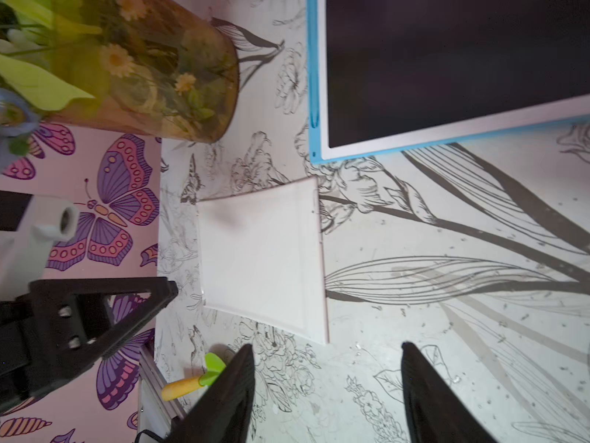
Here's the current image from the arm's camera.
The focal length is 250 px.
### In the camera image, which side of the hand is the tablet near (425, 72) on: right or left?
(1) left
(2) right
2

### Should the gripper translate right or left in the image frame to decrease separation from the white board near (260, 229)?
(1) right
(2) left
2

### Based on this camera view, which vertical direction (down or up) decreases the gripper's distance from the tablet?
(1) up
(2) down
1

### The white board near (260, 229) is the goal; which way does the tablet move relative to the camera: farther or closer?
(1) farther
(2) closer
1

